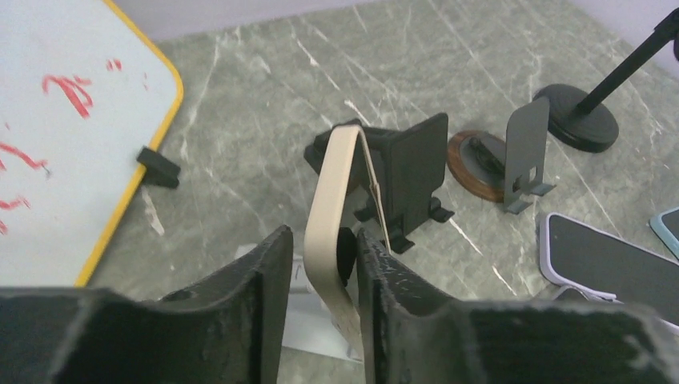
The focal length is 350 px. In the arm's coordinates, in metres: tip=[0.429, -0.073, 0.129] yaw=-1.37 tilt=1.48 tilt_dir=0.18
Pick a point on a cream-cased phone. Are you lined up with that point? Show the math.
Cream-cased phone: at (333, 176)
Where the gripper would land if lowered straight down: (324, 234)
Error right in the image ≈ -0.001 m
Error up in the image ≈ 0.011 m
Image right, in the arm's axes = (cos(yaw), sin(yaw)) = (cos(-1.37), sin(-1.37)) = (0.199, -0.980)
Image up, in the arm's axes = (-sin(yaw), cos(yaw)) = (0.980, 0.199)
Move = error right × image right + error up × image up = -0.001 × (0.199, -0.980) + 0.011 × (0.980, 0.199) = (0.011, 0.003) m
New position = tip + move = (0.429, -0.073) + (0.011, 0.003) = (0.440, -0.070) m
Distance to move = √(0.011² + 0.003²) = 0.011 m
Lined up (within 0.02 m)? 0.011 < 0.02, so yes
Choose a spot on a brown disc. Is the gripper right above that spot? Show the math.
Brown disc: at (491, 194)
Where the gripper would land if lowered straight down: (324, 234)
Error right in the image ≈ 0.185 m
Error up in the image ≈ 0.126 m
Image right, in the arm's axes = (cos(yaw), sin(yaw)) = (cos(-1.37), sin(-1.37)) = (0.199, -0.980)
Image up, in the arm's axes = (-sin(yaw), cos(yaw)) = (0.980, 0.199)
Move = error right × image right + error up × image up = 0.185 × (0.199, -0.980) + 0.126 × (0.980, 0.199) = (0.160, -0.156) m
New position = tip + move = (0.429, -0.073) + (0.160, -0.156) = (0.589, -0.229) m
Distance to move = √(0.160² + (-0.156)²) = 0.223 m
Lined up (within 0.02 m)? 0.223 ≥ 0.02, so no
